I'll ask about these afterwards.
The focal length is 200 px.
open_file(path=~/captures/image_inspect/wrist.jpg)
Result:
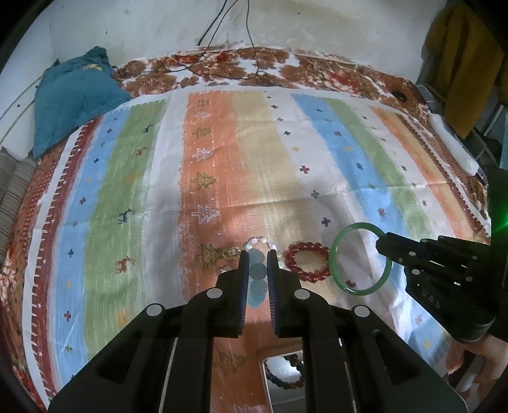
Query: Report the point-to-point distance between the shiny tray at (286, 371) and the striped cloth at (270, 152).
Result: Looks like 37 cm.
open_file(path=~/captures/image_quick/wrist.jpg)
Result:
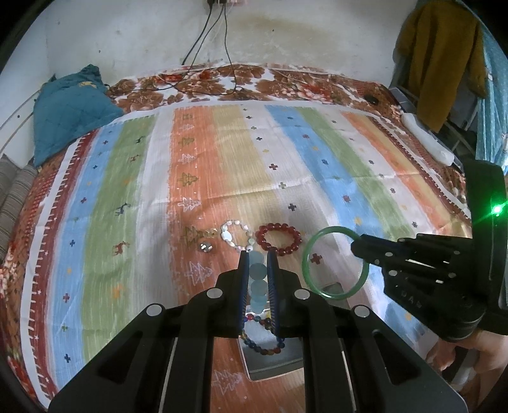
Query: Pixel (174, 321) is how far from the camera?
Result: I'd estimate 6 cm.
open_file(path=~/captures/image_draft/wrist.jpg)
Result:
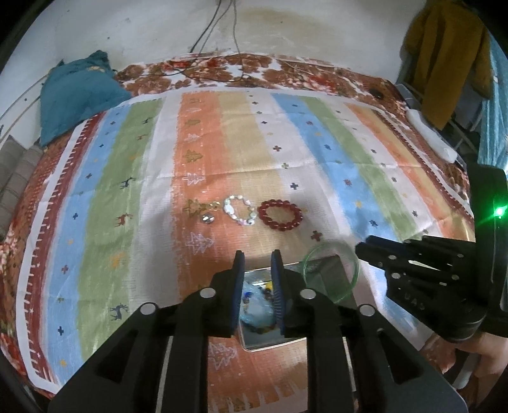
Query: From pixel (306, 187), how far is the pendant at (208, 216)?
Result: I get 20 cm.
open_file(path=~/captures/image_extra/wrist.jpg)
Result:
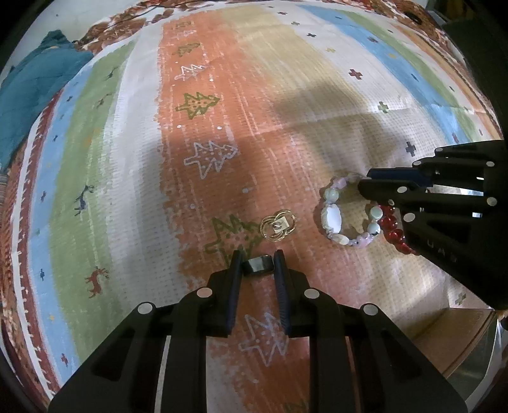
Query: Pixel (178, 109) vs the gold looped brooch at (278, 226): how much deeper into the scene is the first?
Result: It's 3 cm farther away.
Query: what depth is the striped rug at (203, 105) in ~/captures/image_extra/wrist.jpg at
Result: Looks like 16 cm.
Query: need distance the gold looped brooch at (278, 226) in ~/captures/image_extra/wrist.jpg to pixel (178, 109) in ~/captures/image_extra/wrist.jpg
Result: Estimated: 14 cm.
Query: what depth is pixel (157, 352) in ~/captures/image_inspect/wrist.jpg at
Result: It's about 5 cm away.
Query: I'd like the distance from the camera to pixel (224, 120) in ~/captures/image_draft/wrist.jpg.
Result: About 47 cm from the camera.
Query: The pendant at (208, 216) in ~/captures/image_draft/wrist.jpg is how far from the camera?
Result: About 31 cm from the camera.
